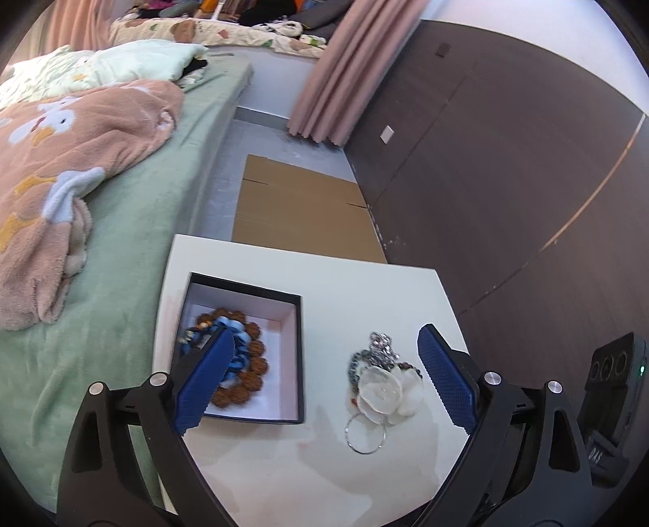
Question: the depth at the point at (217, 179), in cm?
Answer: The point at (217, 179) sits about 102.2 cm away.

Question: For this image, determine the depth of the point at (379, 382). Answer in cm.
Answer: Close to 26.4 cm.

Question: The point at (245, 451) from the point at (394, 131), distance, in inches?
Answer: It comes to 56.7 in.

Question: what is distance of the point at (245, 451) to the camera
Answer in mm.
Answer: Close to 168 mm.

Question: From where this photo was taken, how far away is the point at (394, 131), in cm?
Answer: The point at (394, 131) sits about 120.8 cm away.

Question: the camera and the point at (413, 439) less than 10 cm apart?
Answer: No.

